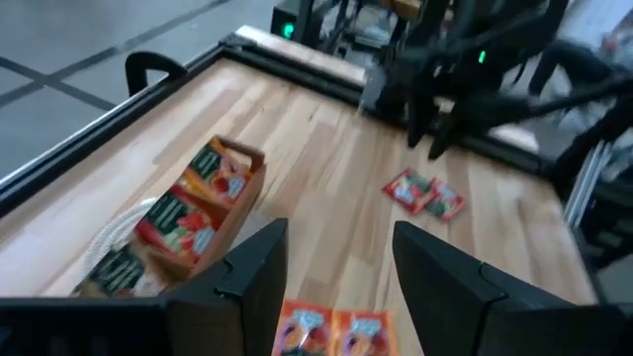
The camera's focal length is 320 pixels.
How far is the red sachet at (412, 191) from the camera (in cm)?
51.2
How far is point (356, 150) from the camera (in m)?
0.558
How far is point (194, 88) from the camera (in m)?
0.570
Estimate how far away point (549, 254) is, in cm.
49.5
